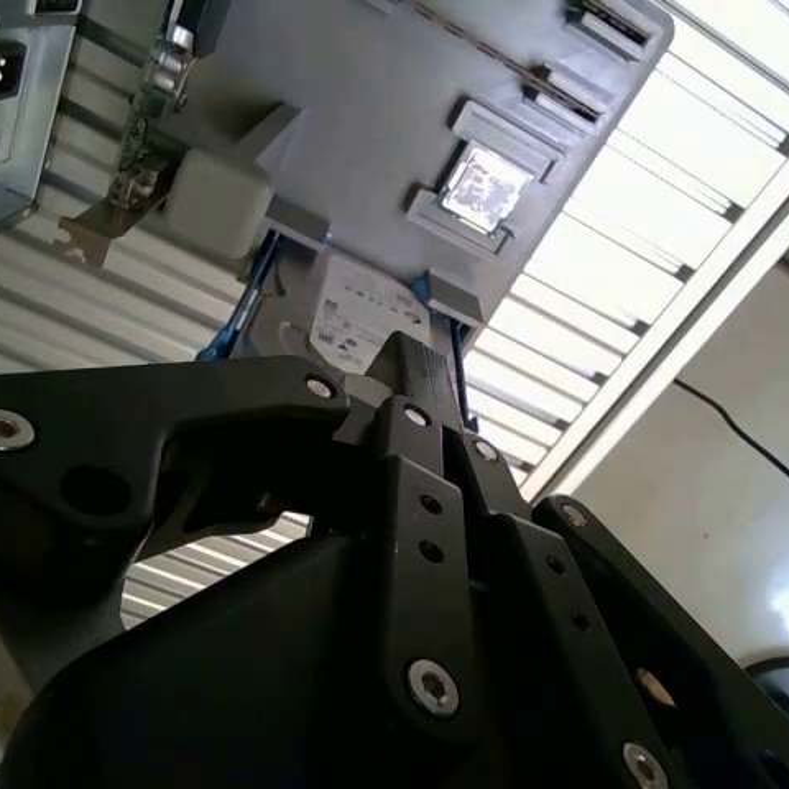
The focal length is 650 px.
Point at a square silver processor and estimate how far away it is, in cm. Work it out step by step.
Pixel: (485, 188)
Edges: (465, 220), (502, 156)
Apparent size = sqrt((502 - 465)^2 + (220 - 156)^2) = 74 px
True size ≈ 3.6 cm
Depth = focal length * true size / apparent size = 650 * 3.6 / 74 = 31.6 cm
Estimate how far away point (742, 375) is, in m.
1.31
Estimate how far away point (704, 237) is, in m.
0.36
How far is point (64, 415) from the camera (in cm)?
7.6
